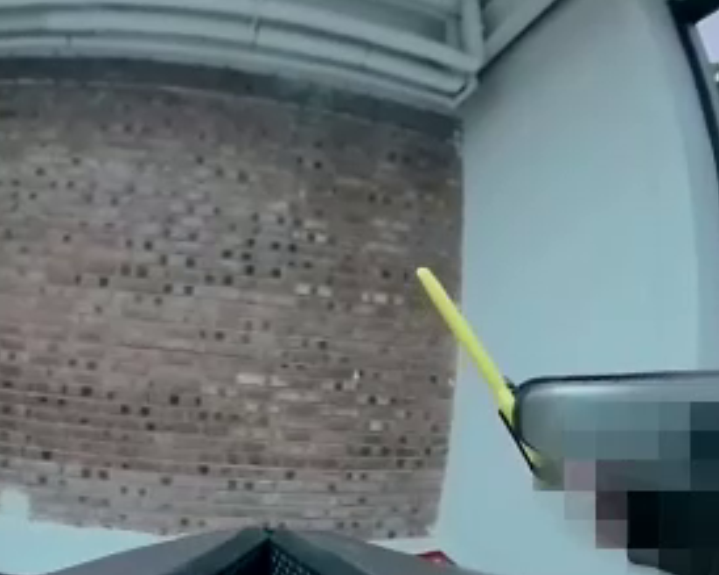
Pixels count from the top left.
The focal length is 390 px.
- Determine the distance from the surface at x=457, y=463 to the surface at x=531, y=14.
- Roughly 197.7 cm in a straight line.
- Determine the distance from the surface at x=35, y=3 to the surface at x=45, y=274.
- Roughly 111.2 cm in a straight line.
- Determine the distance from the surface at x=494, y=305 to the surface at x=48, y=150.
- Roughly 205.2 cm in a straight line.
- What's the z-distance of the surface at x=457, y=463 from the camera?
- 179.0 cm or so.
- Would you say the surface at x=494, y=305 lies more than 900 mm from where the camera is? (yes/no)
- yes
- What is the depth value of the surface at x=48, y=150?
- I'd estimate 133.7 cm.
